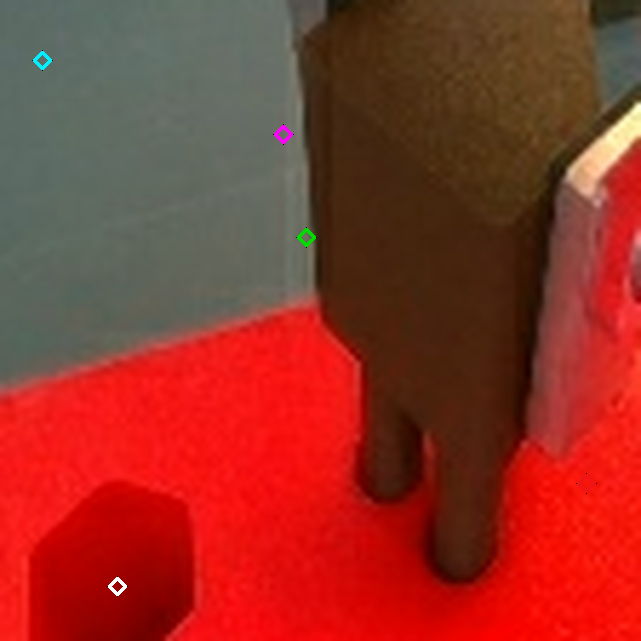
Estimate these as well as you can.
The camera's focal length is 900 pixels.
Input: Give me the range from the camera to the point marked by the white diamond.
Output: 0.194 m
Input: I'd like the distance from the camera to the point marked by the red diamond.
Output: 0.167 m
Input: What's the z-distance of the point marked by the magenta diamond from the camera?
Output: 0.321 m
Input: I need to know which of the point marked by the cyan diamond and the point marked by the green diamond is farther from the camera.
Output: The point marked by the cyan diamond
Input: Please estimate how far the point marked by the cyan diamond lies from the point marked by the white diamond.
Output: 0.211 m
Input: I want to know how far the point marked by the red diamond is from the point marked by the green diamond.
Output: 0.143 m
